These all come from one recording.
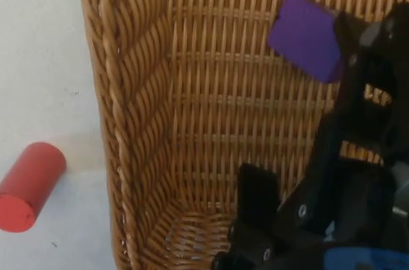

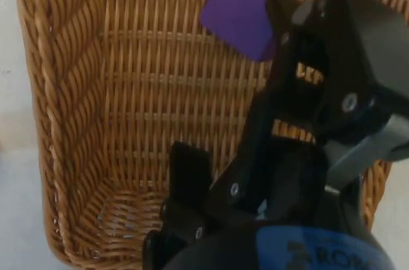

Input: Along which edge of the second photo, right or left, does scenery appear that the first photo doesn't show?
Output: right
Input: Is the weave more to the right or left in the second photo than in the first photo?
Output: left
